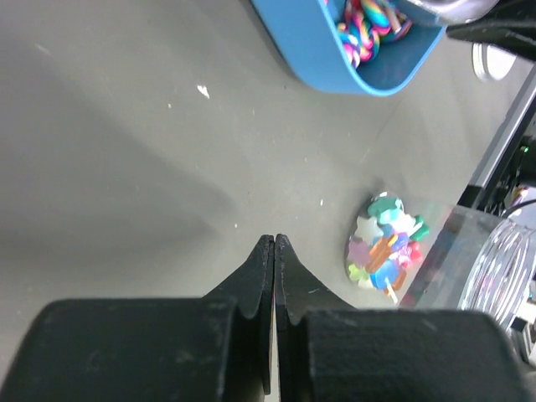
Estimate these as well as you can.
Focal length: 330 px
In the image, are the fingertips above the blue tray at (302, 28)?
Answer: no
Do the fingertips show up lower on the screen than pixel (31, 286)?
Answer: no
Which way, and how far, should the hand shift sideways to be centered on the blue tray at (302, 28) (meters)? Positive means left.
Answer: -0.011
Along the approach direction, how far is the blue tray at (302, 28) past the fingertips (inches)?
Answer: 2.3
